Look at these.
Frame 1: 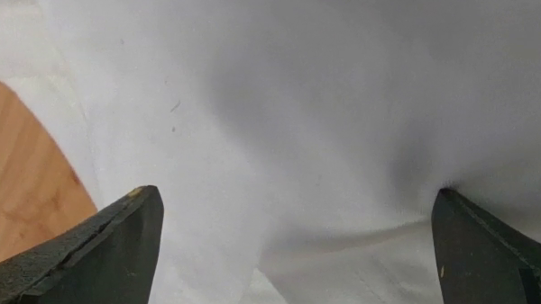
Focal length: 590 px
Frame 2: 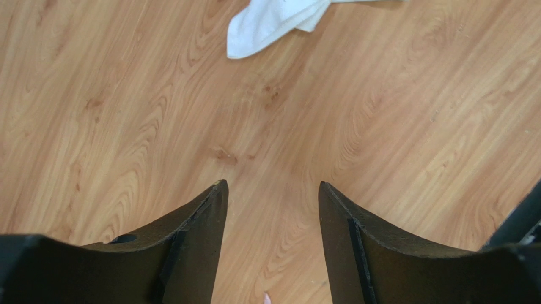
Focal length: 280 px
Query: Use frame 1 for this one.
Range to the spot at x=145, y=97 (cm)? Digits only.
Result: 18.3
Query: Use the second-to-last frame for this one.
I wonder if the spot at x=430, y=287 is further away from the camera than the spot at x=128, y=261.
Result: yes
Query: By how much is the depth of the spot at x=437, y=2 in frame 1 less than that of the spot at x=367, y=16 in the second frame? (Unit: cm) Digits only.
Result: 15.2
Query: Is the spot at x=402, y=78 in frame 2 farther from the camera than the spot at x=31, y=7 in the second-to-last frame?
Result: yes
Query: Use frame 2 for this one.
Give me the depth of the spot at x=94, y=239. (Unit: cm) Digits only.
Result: 36.8
